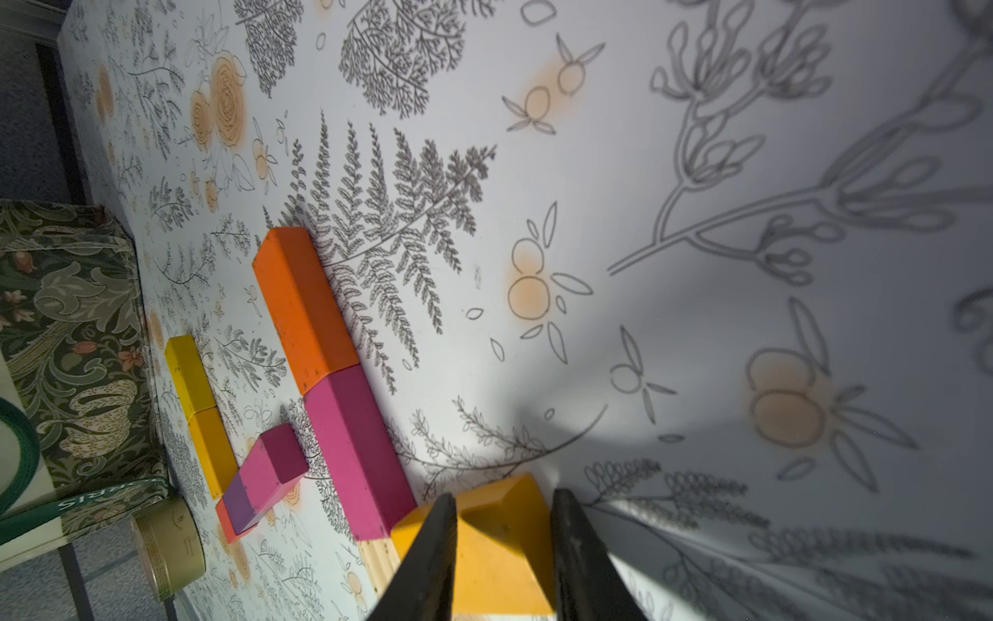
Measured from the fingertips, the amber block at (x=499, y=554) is 1.1 centimetres away.
